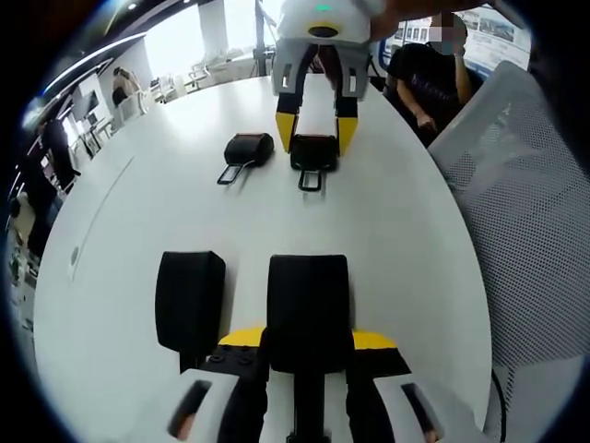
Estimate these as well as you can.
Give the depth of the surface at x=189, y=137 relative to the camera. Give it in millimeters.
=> 264
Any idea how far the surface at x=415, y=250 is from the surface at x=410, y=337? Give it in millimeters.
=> 73
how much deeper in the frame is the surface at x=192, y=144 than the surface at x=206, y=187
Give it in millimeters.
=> 57
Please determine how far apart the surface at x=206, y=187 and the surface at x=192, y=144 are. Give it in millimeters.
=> 128
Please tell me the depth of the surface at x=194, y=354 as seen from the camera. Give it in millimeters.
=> 94
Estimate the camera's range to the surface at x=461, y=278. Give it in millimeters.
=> 133
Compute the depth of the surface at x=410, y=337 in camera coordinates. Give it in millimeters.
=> 113
